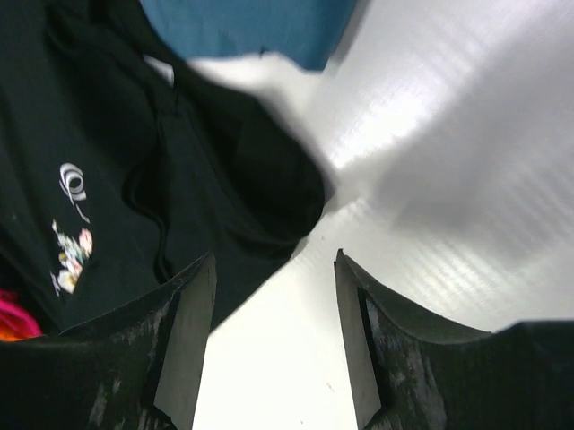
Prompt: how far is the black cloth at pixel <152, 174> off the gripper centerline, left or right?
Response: It's 3.3 inches to the left.

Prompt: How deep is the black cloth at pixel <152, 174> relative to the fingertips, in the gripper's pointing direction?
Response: 3.5 inches along the approach axis.

